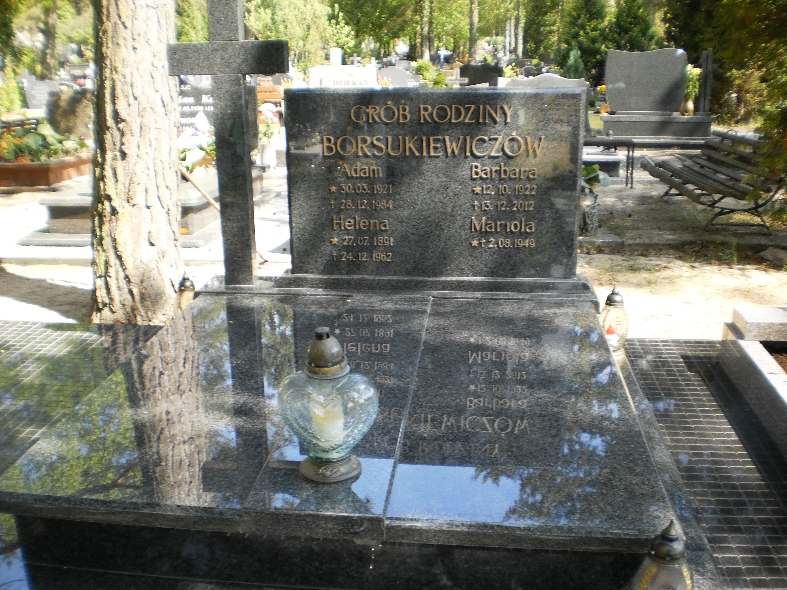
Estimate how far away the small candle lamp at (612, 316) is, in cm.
318.1
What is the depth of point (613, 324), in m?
3.124
